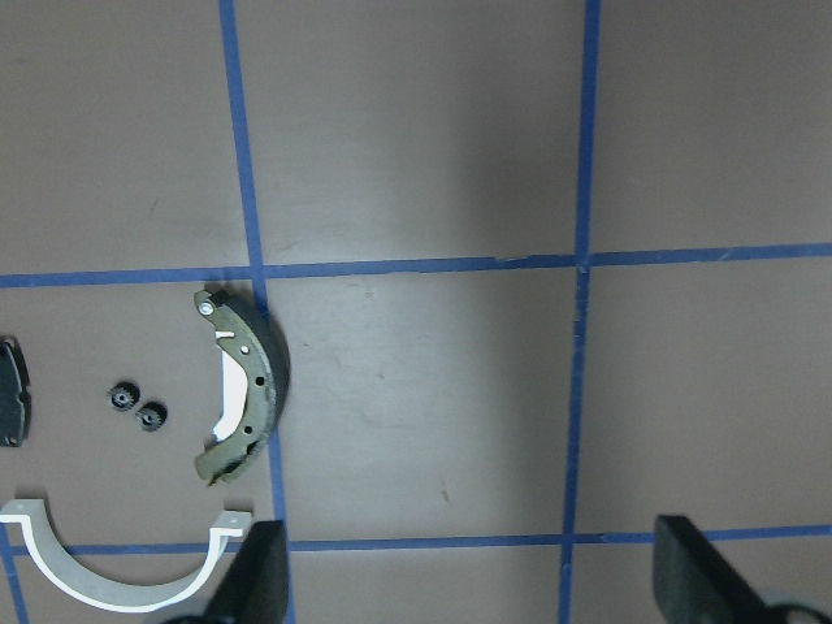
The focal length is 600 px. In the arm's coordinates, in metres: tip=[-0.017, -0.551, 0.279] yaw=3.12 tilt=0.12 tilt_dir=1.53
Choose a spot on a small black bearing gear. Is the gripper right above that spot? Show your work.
Small black bearing gear: pixel (122, 395)
Where the gripper would land: (439, 296)
Offset right in the picture ≈ -0.248 m
Offset up in the picture ≈ -0.074 m
Picture right, in the arm's axes = (cos(yaw), sin(yaw)) = (cos(3.12), sin(3.12)) = (-1.000, 0.022)
Picture up, in the arm's axes = (-sin(yaw), cos(yaw)) = (-0.022, -1.000)
Move = offset right × picture right + offset up × picture up = -0.248 × (-1.000, 0.022) + (-0.074) × (-0.022, -1.000) = (0.250, 0.069) m
Goal = tip + move = (-0.017, -0.551) + (0.250, 0.069) = (0.233, -0.482) m
Length of the move = √(0.250² + 0.069²) = 0.259 m
Lined up (within 0.02 m)? 0.259 ≥ 0.02, so no
